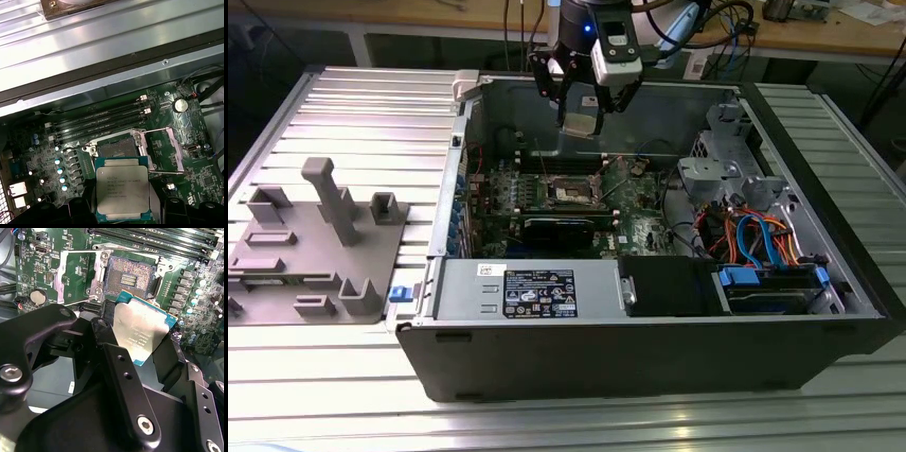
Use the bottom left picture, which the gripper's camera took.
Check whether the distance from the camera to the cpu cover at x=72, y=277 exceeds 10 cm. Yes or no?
Yes
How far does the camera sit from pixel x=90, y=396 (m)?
0.073 m
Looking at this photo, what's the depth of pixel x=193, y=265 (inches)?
9.7 in
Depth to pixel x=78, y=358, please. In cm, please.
11.2 cm
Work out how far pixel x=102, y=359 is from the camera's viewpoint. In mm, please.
88 mm
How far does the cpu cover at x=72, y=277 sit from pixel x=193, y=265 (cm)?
15.3 cm
